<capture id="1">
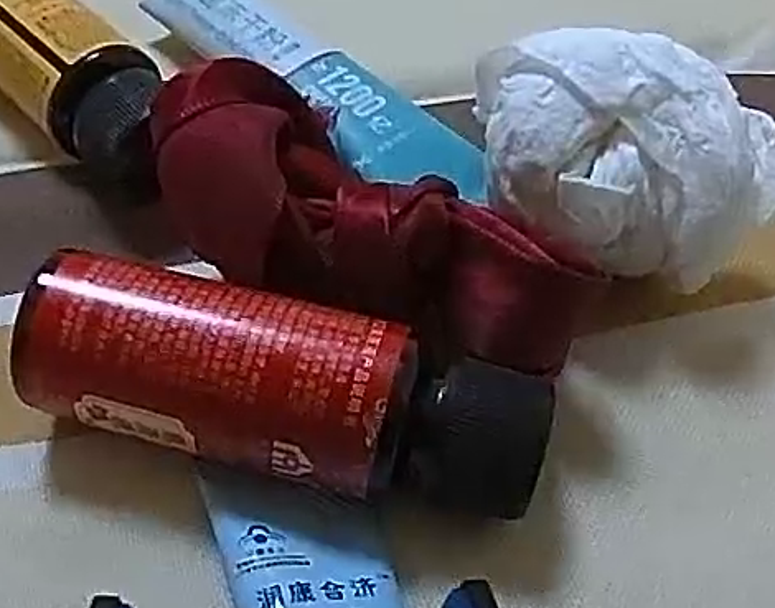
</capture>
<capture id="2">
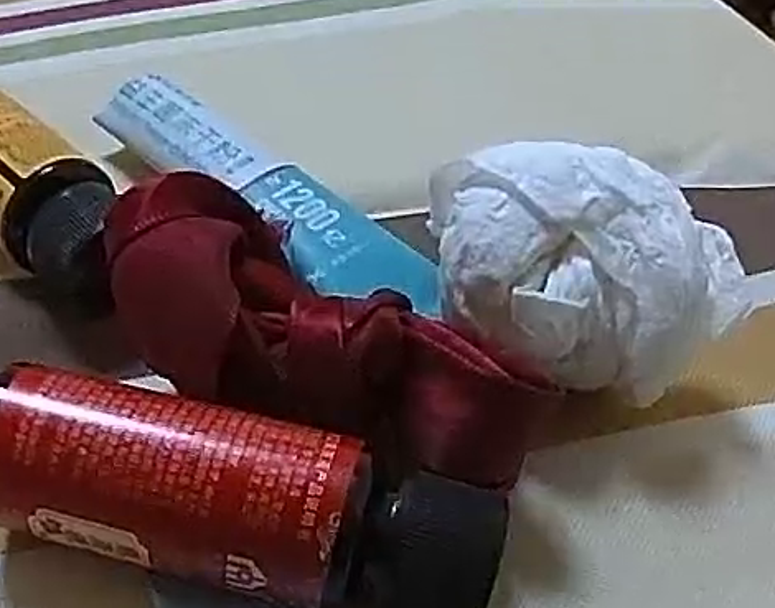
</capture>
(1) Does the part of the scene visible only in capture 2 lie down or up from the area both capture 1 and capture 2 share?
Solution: up
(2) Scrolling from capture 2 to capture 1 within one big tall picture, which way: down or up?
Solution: down
